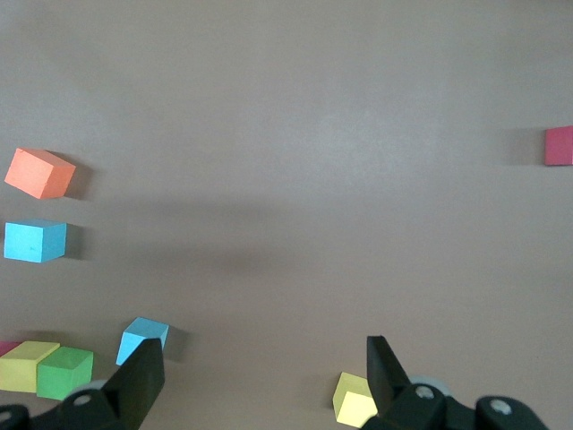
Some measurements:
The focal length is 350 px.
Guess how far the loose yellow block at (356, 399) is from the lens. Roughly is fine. 582 millimetres
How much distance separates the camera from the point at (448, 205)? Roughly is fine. 594 millimetres
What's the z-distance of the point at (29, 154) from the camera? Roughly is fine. 534 millimetres
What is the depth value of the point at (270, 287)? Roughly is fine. 618 millimetres
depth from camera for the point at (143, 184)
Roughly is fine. 599 millimetres
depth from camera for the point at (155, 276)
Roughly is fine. 619 millimetres
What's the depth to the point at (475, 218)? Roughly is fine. 596 millimetres
